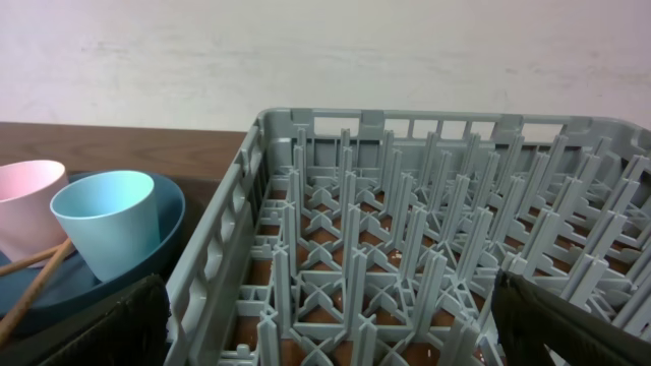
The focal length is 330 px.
If this photo were rotated 180 degrees, would the pink cup end up left of centre?
A: no
B: yes
A

Which side edge of the frame is the pink cup closest to: right or left?
A: left
B: right
A

